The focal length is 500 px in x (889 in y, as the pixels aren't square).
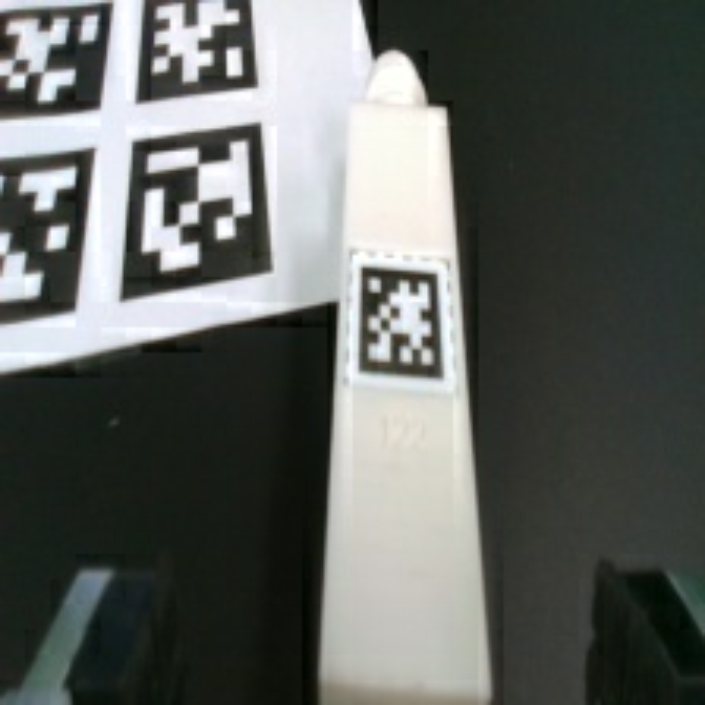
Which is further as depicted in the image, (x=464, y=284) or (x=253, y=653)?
(x=464, y=284)

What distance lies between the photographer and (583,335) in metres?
0.161

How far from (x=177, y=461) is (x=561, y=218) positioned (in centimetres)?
13.9

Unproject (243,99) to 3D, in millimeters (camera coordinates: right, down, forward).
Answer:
(-46, -57, 202)

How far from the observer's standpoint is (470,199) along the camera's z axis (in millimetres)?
184

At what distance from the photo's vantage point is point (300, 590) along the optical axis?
12.4 centimetres

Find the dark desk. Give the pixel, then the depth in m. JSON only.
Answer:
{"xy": [599, 316], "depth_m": 0.164}

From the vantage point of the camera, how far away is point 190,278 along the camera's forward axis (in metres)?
0.163

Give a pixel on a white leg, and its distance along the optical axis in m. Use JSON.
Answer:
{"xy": [394, 410], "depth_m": 0.110}

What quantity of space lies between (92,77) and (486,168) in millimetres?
160

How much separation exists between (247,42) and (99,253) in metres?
0.086

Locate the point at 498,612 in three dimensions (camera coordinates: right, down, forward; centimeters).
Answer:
(3.5, 3.7, 12.4)

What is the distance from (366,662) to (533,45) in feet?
0.630

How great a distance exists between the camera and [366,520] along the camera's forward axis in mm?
99

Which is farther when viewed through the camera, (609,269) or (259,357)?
(609,269)

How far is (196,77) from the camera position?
0.207 m

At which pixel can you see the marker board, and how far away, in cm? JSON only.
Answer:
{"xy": [158, 158], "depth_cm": 18.6}

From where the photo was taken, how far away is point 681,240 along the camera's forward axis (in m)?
0.179

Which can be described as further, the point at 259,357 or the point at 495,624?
the point at 259,357

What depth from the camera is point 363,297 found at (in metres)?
0.123
